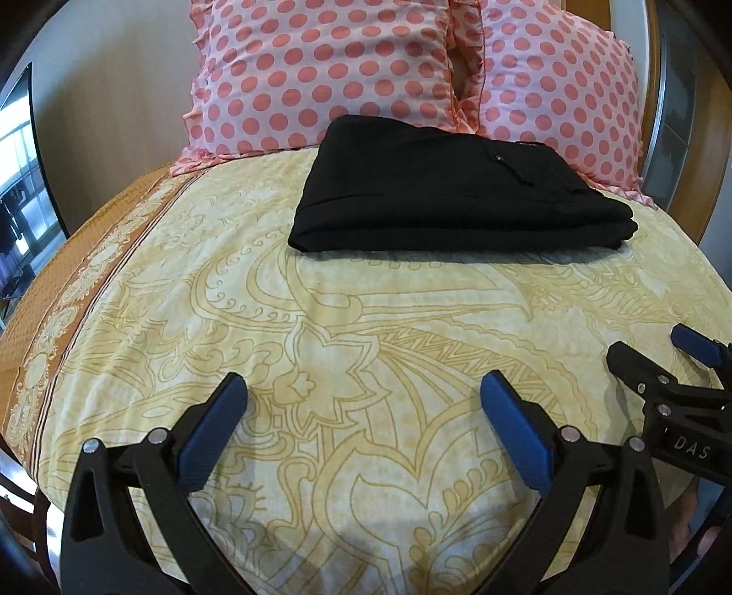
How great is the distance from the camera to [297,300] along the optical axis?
148 mm

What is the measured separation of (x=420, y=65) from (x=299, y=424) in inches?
18.08

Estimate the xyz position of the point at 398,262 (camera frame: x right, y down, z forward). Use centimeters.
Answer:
(2.1, -2.3, 17.3)

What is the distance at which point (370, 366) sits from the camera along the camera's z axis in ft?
0.396

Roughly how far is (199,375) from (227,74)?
0.443 metres

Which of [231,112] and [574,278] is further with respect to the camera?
[231,112]

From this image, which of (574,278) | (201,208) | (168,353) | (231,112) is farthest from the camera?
(231,112)

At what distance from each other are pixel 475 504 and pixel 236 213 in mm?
266

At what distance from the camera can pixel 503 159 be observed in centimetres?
26.3

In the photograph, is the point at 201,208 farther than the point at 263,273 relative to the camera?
Yes

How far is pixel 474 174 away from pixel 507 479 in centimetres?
24.0

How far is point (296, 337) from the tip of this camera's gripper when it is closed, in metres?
0.037

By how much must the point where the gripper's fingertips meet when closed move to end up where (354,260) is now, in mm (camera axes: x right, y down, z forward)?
(-6, -58, 43)

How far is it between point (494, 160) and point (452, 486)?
303 millimetres

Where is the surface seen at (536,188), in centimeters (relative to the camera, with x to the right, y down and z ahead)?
(16.5, -10.6, 22.0)

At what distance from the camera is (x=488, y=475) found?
3.30 inches

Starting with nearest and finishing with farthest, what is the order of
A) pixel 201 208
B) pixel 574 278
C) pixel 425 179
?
pixel 574 278 → pixel 425 179 → pixel 201 208

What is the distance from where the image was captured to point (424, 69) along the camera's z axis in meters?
0.310

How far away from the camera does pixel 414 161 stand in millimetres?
247

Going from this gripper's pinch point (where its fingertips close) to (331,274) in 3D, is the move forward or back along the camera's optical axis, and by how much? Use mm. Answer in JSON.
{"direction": "forward", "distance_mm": 34}

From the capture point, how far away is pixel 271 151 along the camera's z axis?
1.222ft

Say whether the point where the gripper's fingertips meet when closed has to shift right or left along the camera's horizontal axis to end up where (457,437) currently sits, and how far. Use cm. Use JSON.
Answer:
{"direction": "right", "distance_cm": 3.6}

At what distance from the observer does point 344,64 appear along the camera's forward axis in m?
0.297

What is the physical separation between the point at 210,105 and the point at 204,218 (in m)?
0.262

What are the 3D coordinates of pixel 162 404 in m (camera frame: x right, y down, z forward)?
(-0.096, 0.050, 0.100)

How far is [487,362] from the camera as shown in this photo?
0.120 metres

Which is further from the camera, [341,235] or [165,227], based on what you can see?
[165,227]
